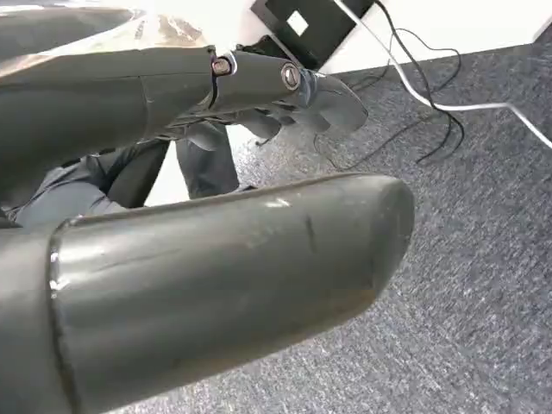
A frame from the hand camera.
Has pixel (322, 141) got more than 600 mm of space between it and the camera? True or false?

true

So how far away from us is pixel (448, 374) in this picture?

542 mm

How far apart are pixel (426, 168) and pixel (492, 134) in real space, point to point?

132 mm

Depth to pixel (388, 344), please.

627 mm

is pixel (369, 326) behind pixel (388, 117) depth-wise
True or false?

false

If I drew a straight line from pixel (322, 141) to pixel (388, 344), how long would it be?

624 mm

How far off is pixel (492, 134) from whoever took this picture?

715 mm

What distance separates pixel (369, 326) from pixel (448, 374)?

155 mm

